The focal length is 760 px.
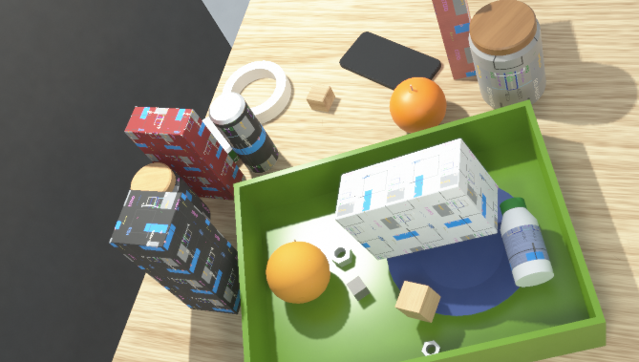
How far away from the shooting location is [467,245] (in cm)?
94.0

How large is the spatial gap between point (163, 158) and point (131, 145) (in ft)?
1.111

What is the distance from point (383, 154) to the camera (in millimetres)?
989

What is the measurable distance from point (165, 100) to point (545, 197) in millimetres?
776

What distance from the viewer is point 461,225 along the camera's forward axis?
86.4 centimetres

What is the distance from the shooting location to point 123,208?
0.882 metres

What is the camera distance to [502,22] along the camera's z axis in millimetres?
942

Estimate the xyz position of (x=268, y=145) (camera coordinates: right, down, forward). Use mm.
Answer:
(-72, -50, 1081)

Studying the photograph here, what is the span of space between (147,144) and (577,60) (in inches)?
23.44

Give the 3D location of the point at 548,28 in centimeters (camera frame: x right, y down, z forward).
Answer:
(32.8, -21.9, 108.0)

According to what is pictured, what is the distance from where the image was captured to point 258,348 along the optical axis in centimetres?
91.7

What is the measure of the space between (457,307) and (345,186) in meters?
0.196

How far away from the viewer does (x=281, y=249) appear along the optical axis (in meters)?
0.939

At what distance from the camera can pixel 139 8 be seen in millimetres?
1350

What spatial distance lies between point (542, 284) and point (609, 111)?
259mm

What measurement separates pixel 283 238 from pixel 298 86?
264 mm

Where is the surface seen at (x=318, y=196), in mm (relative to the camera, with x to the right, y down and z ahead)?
(-1, 21, 1055)

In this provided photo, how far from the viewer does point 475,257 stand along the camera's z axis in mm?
929
